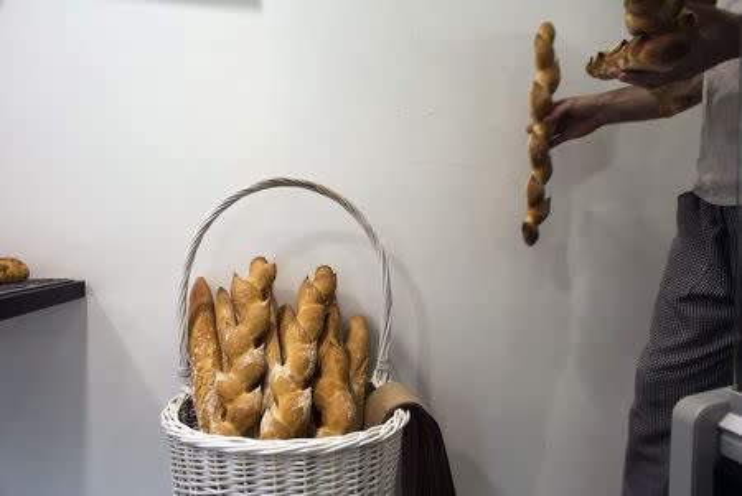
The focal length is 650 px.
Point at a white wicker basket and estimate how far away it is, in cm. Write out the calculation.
Location: (287, 455)
Edge pixels: (281, 491), (294, 182)
Apparent size = √((294 - 281)² + (491 - 182)²) = 309 px
Real size ≈ 56.9 cm
Distance = focal length × real size / apparent size = 650 × 56.9 / 309 = 119.7 cm
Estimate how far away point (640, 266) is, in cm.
174.5
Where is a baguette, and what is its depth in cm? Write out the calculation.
Location: (244, 348)
Edge pixels: (234, 434), (254, 259)
Apparent size = √((254 - 234)² + (434 - 259)²) = 176 px
Real size ≈ 35.7 cm
Distance = focal length × real size / apparent size = 650 × 35.7 / 176 = 131.8 cm
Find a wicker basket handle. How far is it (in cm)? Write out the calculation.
Location: (319, 190)
Edge pixels: (187, 254), (389, 285)
Apparent size = √((389 - 187)² + (285 - 254)²) = 204 px
Real size ≈ 46.3 cm
Distance = focal length × real size / apparent size = 650 × 46.3 / 204 = 147.5 cm
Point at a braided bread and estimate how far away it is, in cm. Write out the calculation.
Location: (541, 132)
Edge pixels: (533, 244), (548, 23)
Apparent size = √((548 - 533)² + (244 - 23)²) = 222 px
Real size ≈ 50.0 cm
Distance = focal length × real size / apparent size = 650 × 50.0 / 222 = 146.4 cm
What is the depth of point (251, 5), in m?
1.58
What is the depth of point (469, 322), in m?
1.68
